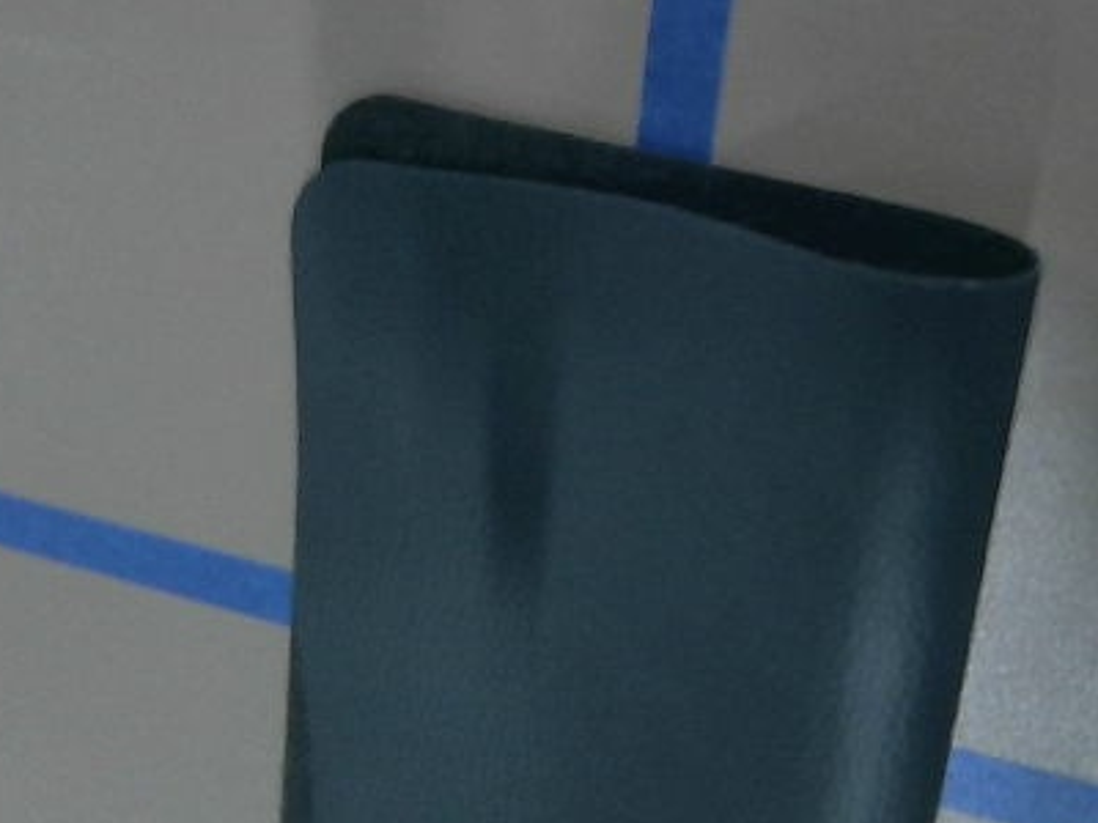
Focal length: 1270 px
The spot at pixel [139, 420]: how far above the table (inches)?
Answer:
It's 0.0 in up.
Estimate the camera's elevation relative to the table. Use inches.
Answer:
It's 6.1 in up.
